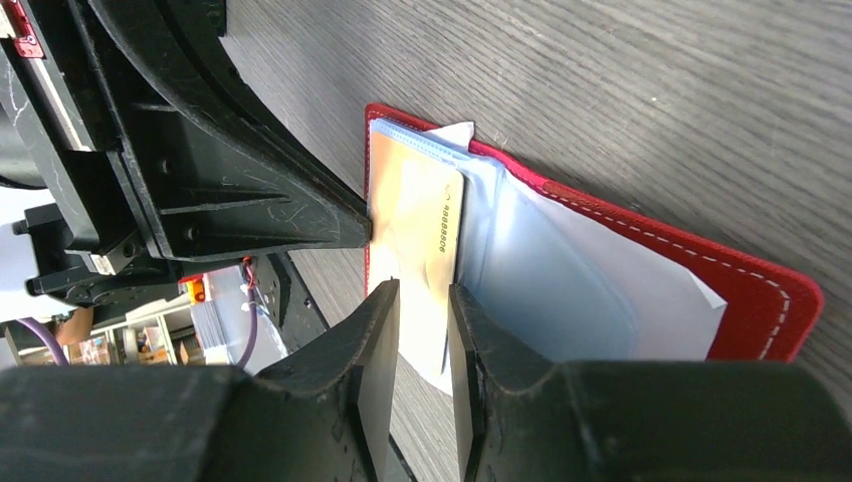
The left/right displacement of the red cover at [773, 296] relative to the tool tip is 6.7 cm to the right.
